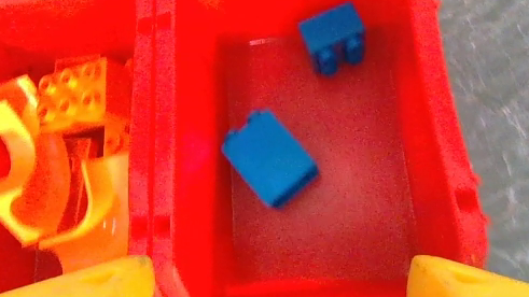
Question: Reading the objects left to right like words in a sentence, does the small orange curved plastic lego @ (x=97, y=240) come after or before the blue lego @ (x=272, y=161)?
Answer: before

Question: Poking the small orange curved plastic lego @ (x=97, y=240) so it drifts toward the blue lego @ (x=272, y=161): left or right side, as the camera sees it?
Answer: left

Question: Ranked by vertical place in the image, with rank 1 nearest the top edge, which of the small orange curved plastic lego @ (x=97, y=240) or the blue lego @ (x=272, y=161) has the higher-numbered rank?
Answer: the small orange curved plastic lego

